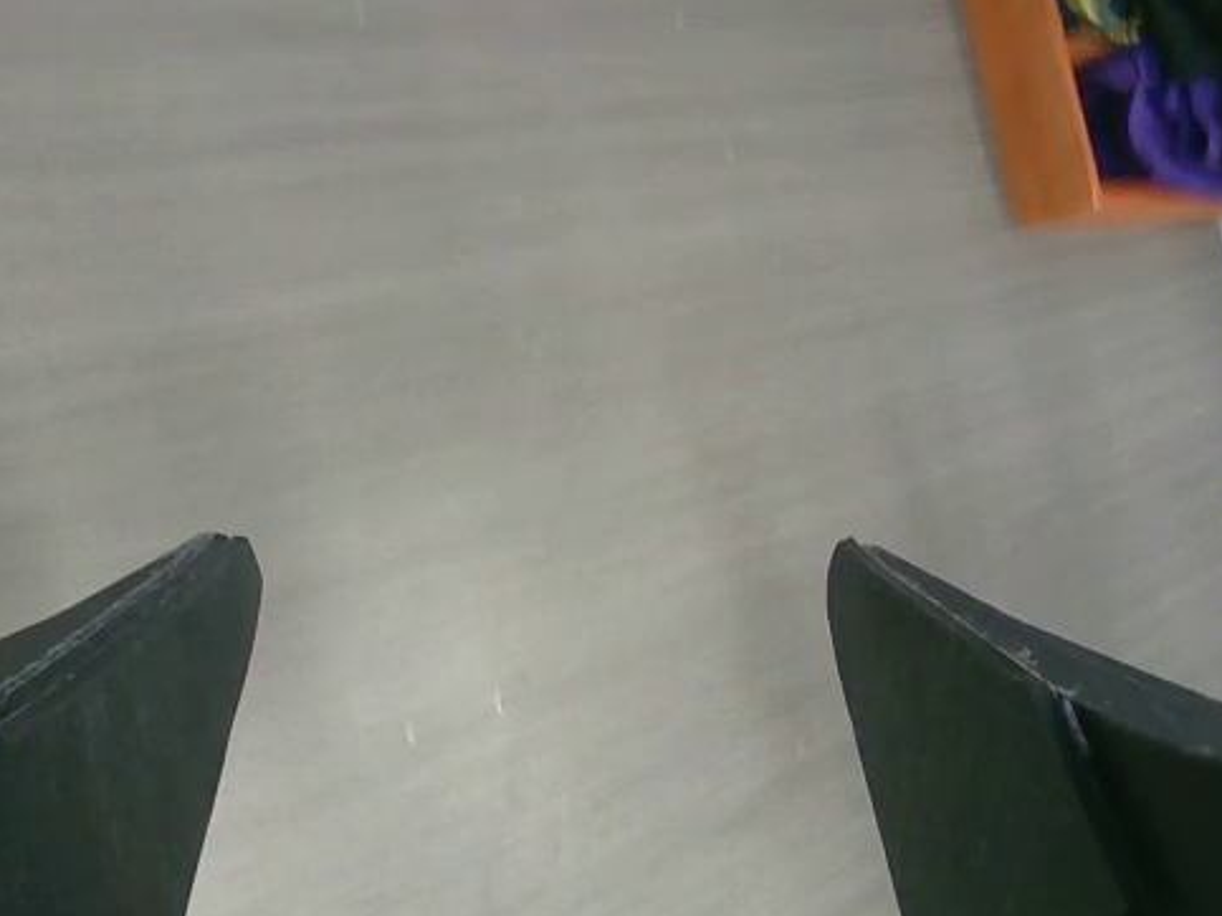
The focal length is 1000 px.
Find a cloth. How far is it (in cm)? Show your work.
Position in the image: (1160, 132)
Endpoints: (1193, 194), (1214, 82)
Span in pixels = √((1214 − 1193)² + (194 − 82)²) = 114 px
True span ≈ 6.0 cm
Depth = focal length × true span ÷ span in pixels = 1000 × 6.0 ÷ 114 = 52.6 cm
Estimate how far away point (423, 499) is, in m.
0.357
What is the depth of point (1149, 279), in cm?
61.1
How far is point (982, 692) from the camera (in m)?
0.098
